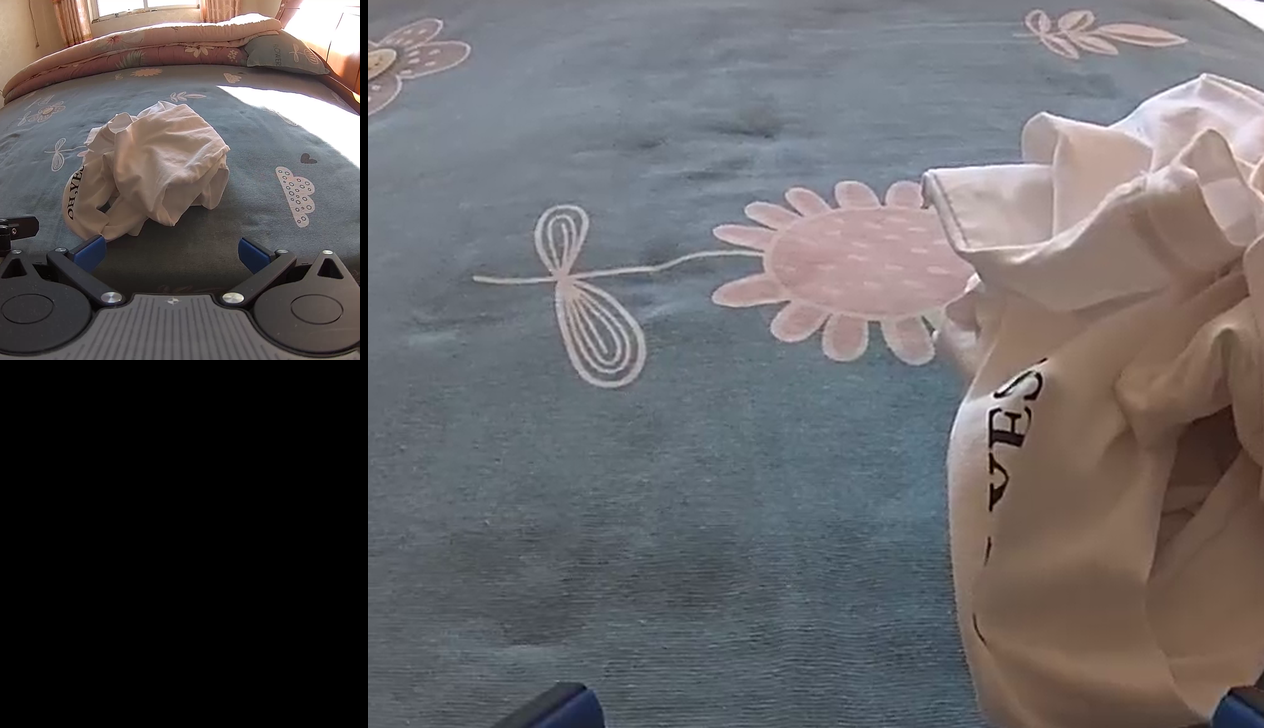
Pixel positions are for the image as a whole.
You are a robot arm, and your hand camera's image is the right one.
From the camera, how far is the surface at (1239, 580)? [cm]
Measured from the camera, the surface at (1239, 580) is 24.9 cm away.
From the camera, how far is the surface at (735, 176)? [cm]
Measured from the camera, the surface at (735, 176) is 47.8 cm away.
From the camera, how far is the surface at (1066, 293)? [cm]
Measured from the camera, the surface at (1066, 293) is 26.0 cm away.
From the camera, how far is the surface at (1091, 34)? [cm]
Measured from the camera, the surface at (1091, 34) is 60.1 cm away.
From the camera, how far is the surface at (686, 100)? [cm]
Measured from the camera, the surface at (686, 100) is 54.2 cm away.
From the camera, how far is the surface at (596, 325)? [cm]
Measured from the camera, the surface at (596, 325) is 39.7 cm away.
